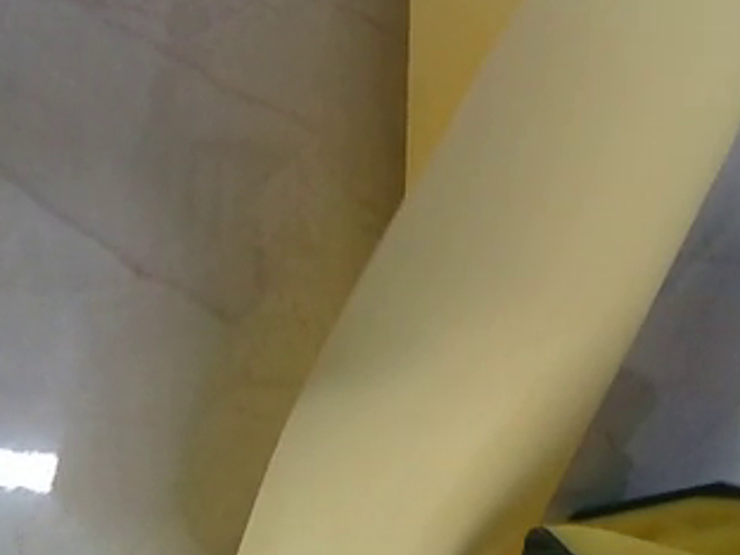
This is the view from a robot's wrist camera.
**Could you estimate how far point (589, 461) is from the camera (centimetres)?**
19.6 centimetres

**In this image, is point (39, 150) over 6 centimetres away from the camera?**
Yes

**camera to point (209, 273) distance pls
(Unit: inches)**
4.6 inches

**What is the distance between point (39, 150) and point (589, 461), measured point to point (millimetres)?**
136 millimetres

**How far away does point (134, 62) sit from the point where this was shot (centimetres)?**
9.9 centimetres

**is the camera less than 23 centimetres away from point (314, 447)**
Yes

